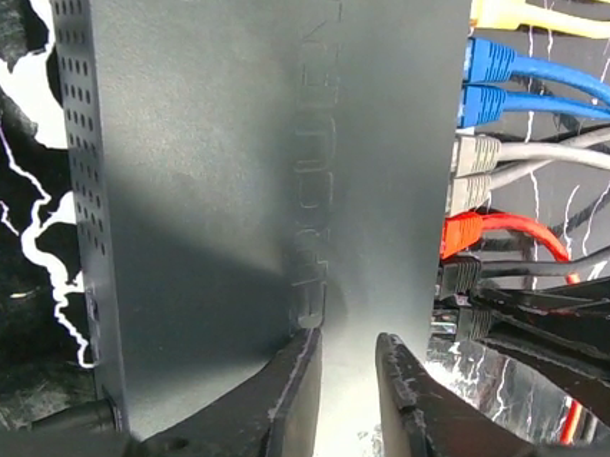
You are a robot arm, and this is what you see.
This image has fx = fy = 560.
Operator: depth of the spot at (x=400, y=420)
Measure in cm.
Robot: That's 9.0 cm.
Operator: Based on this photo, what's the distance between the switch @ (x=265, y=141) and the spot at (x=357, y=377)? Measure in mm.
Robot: Best guess: 80 mm.
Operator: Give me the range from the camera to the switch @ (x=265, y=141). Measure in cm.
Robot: Approximately 12.5 cm.
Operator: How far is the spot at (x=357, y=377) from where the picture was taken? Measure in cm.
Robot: Estimated at 16.6 cm.
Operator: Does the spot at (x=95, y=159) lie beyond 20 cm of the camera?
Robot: no
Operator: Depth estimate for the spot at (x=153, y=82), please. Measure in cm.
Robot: Maybe 10.8 cm.
